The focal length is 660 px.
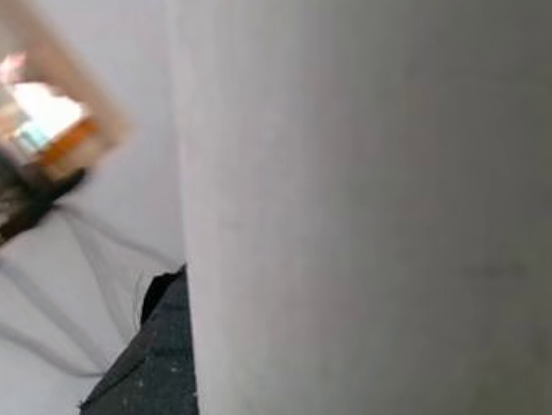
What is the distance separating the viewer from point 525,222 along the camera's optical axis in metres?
0.05

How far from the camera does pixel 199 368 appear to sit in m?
0.06

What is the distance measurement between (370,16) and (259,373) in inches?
1.17

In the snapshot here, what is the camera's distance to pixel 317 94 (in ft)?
0.15

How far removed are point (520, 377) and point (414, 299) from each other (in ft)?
0.04

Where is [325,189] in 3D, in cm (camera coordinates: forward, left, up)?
(4.9, -0.4, 0.1)

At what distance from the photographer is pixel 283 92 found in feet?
0.16

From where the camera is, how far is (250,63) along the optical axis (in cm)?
4.9

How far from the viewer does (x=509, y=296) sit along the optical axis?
0.05 m

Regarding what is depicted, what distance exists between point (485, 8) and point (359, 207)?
1.6cm

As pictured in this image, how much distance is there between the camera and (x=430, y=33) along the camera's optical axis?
4.4cm

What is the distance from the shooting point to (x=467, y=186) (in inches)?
1.86

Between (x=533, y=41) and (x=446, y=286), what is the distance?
0.062ft

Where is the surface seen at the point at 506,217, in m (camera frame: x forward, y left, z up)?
(0.048, -0.017, -0.001)

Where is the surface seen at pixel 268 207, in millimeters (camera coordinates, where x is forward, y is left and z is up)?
(52, 1, 0)

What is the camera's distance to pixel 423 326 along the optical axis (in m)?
0.05

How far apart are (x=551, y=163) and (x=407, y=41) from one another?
0.55 inches
